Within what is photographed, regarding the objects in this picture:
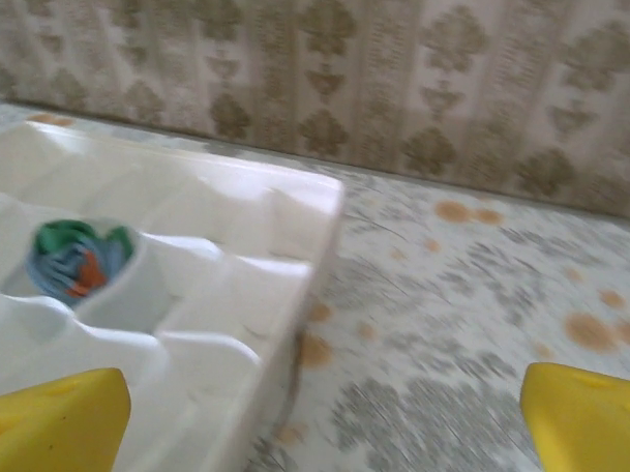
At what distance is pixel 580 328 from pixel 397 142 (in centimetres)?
29.3

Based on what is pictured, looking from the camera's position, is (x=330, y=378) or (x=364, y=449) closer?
(x=364, y=449)

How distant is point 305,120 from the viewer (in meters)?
0.54

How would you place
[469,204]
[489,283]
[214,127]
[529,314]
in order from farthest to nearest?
[214,127]
[469,204]
[489,283]
[529,314]

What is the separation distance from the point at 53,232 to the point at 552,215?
1.618ft

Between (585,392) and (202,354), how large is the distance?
0.693 ft

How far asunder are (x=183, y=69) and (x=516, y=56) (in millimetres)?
417

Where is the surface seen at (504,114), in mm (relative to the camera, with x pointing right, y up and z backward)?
(217, 139, -455)

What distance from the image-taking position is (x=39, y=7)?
560 millimetres

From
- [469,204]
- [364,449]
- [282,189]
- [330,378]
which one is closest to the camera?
[364,449]

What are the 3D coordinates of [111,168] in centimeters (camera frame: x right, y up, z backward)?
(-18.8, 6.2, -37.2)

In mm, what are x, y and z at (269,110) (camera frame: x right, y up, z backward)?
(-62, 171, -548)

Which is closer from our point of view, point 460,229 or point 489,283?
point 489,283

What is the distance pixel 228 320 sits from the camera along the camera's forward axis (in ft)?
1.01

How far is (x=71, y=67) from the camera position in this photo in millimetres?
609

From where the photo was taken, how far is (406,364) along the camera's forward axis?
32.3cm

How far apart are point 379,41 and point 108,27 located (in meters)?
0.37

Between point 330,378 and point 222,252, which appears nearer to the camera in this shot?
point 222,252

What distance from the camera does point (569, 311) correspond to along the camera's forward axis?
36.2 cm

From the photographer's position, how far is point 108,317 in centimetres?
26.4

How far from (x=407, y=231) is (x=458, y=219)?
6.5 centimetres

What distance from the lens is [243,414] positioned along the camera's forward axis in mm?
187

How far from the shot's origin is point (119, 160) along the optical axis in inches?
14.47
